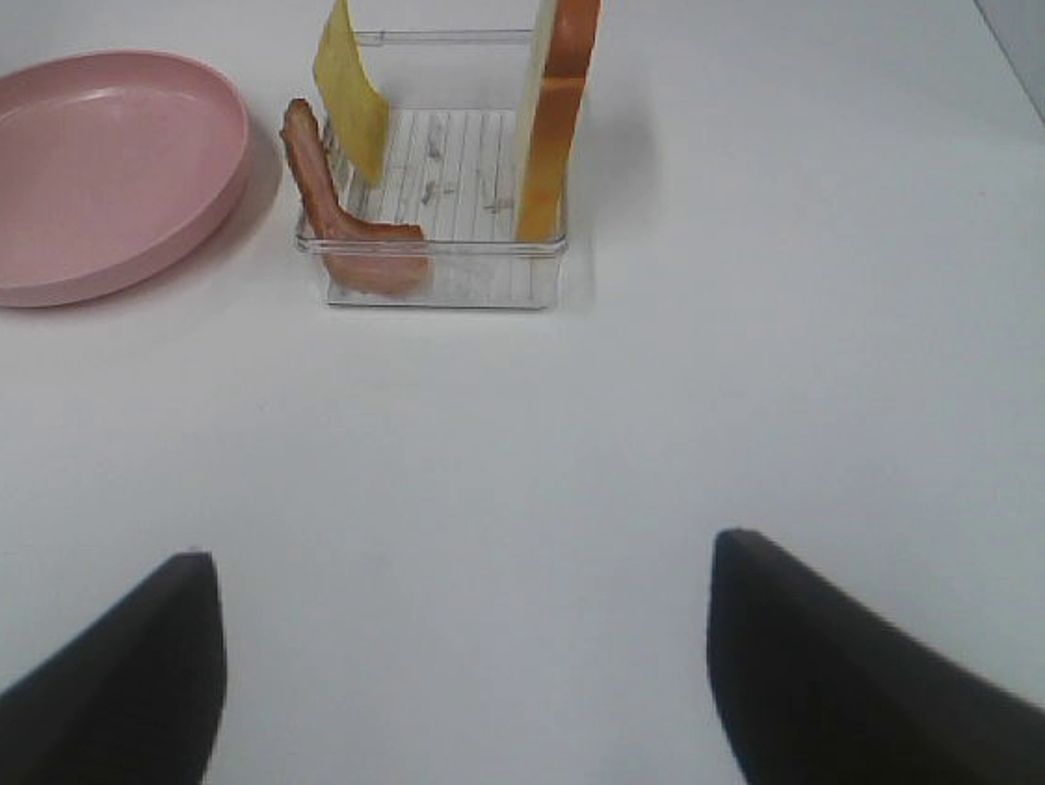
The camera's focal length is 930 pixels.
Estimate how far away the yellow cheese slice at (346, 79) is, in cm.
52.5
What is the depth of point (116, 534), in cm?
40.2
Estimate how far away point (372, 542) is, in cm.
39.2
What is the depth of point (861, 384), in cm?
43.2
